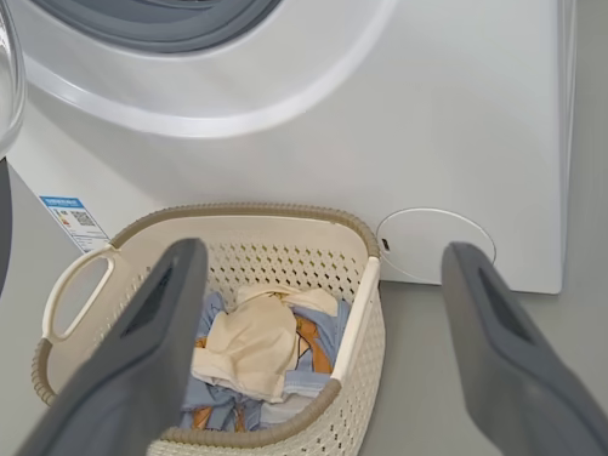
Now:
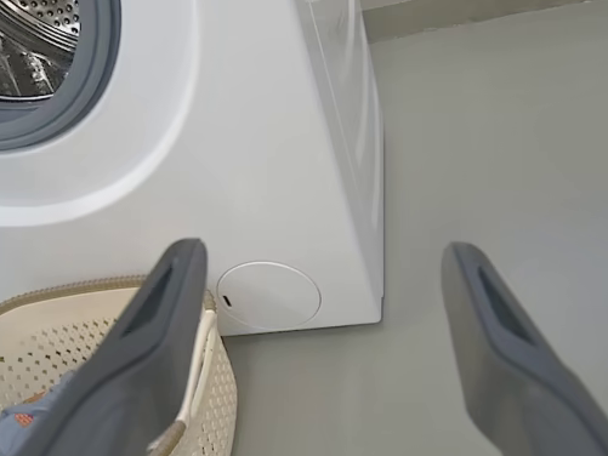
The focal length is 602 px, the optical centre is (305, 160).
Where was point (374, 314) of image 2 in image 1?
[556, 283]
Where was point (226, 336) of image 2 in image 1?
[383, 283]
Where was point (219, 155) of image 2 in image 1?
[413, 81]
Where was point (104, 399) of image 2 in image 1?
on the gripper
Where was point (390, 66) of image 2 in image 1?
out of view
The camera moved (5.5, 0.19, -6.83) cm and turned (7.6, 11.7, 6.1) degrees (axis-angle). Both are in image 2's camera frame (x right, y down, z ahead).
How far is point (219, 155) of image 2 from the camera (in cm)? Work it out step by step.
Match in image 1: (413, 81)
Lens distortion: small
Without the rotation = (413, 81) rotated by (-7.6, -11.7, -6.1) degrees = (284, 158)
Parallax in x = 284 - 219 = 65 px
Pixels from centre = 284 - 305 = -21 px
Depth = (focal length * move right - pixels from centre * move ahead) / parallax = (602 * 5.5 - (-21) * (-6.83)) / 65 = (3311 - 143.43) / 65 = 3167.57 / 65 = 48.7 cm
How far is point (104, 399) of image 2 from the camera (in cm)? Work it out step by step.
Match in image 1: it moves with the camera, so can't triangulate
Estimated depth ~ 6.4 cm
